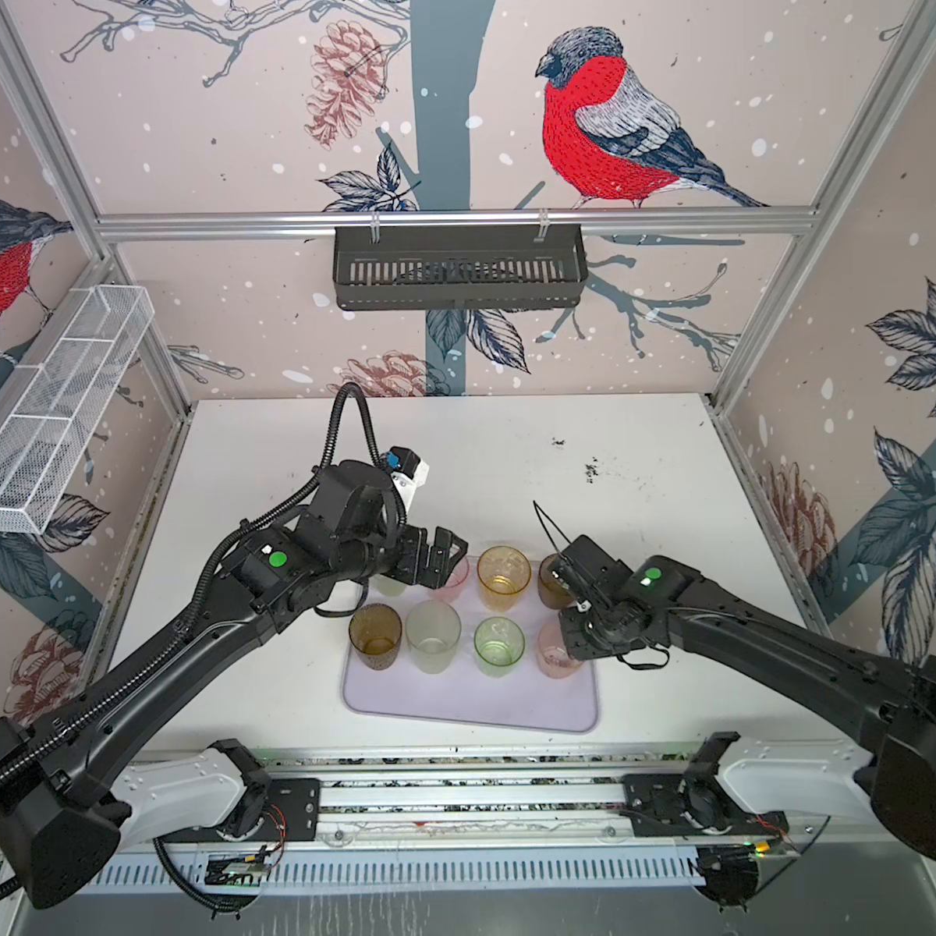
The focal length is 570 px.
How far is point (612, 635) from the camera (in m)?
0.649
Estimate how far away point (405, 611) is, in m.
0.815
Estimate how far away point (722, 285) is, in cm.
105.7
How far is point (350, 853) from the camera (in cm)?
71.7
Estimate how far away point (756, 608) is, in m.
0.530
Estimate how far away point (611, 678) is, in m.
0.853
